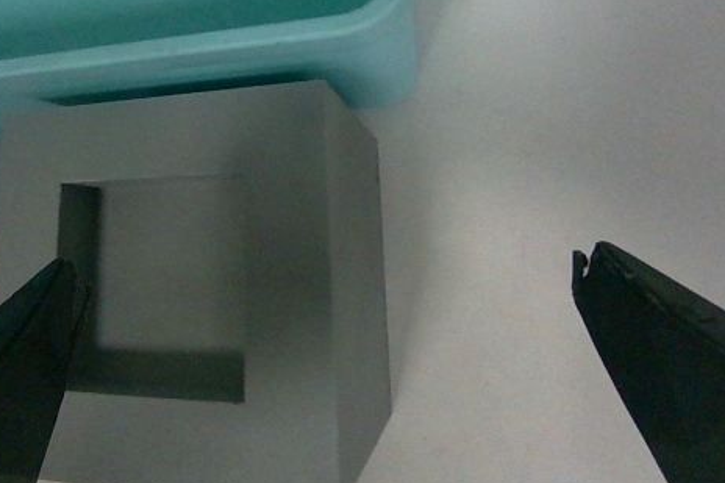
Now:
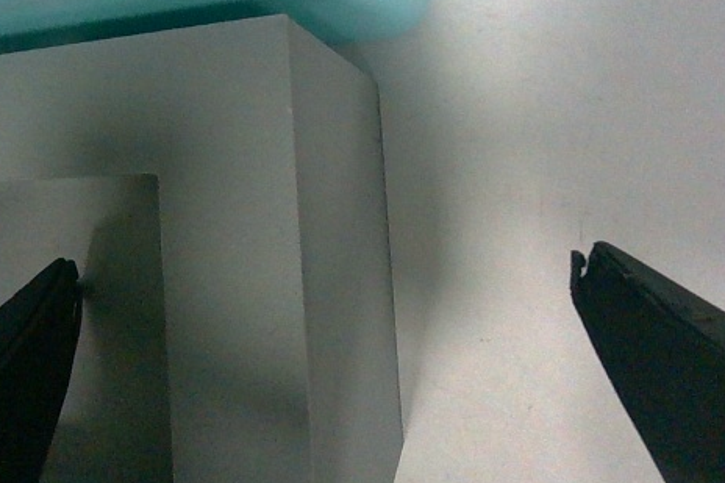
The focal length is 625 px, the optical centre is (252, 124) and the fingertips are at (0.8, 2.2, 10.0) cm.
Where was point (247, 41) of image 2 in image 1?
[302, 96]
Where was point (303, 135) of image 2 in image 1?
[334, 156]
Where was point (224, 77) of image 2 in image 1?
[288, 118]
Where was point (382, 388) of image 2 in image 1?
[376, 354]
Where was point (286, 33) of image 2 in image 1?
[325, 92]
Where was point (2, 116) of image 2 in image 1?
[139, 138]
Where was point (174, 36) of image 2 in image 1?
[258, 90]
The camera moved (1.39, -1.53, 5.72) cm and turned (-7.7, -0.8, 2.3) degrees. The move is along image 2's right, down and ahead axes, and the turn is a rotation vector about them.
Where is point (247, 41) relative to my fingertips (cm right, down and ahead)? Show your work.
In image 1: (302, 96)
Lens distortion: small
Without the rotation = (302, 96) rotated by (7.7, 0.8, -2.3) degrees = (309, 9)
Parallax in x = 309 − 247 = 62 px
Pixels from centre = 309 − 252 = 57 px
Depth = (focal length × move right − pixels from centre × move ahead) / parallax = (625 × 1.39 − 57 × 5.72) / 62 = (868.75 − 326.04) / 62 = 542.71 / 62 = 8.8 cm
Right of the camera = (x − centre x) × depth / focal length = (247 − 252) × 8.8 / 625 = -0.1 cm
Down from the camera = (y − centre y) × depth / focal length = (41 − 124) × 8.8 / 625 = -1.2 cm
Offset = (right, down, depth) − fingertips = (-0.1, -1.2, 8.8) − (0.8, 2.2, 10.0) = (-0.9, -3.4, -1.2) cm
If I closed now, would that point be between the fingertips? no
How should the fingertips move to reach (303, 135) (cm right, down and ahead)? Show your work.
In image 1: (334, 156)
Lens distortion: small
Without the rotation = (334, 156) rotated by (7.7, 0.8, -2.3) degrees = (343, 68)
Parallax in y = 68 − 135 = -67 px
Pixels from centre = 68 − 124 = -56 px
Depth = (focal length × move down − pixels from centre × move ahead) / parallax = (625 × (-1.53) − (-56) × 5.72) / (-67) = (-956.25 − (-320.32)) / (-67) = -635.93 / (-67) = 9.5 cm
Right of the camera = (x − centre x) × depth / focal length = (303 − 252) × 9.5 / 625 = 0.8 cm
Down from the camera = (y − centre y) × depth / focal length = (135 − 124) × 9.5 / 625 = 0.2 cm
Offset = (right, down, depth) − fingertips = (0.8, 0.2, 9.5) − (0.8, 2.2, 10.0) = (0.0, -2.0, -0.5) cm
If I closed now, would that point be between the fingertips? no
